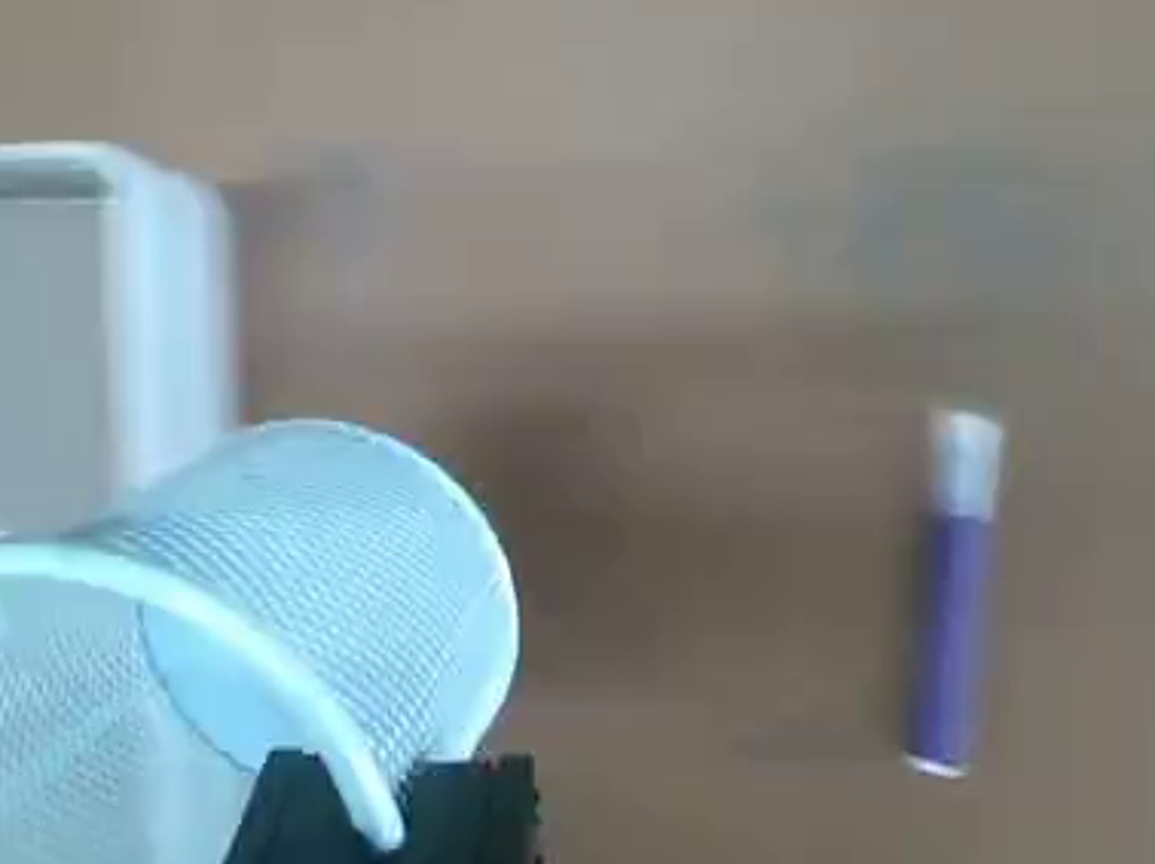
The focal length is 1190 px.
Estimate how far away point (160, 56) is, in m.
0.406
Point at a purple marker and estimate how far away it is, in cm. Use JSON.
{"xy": [967, 441], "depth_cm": 40.3}
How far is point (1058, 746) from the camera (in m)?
0.426
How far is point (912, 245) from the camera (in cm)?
39.4
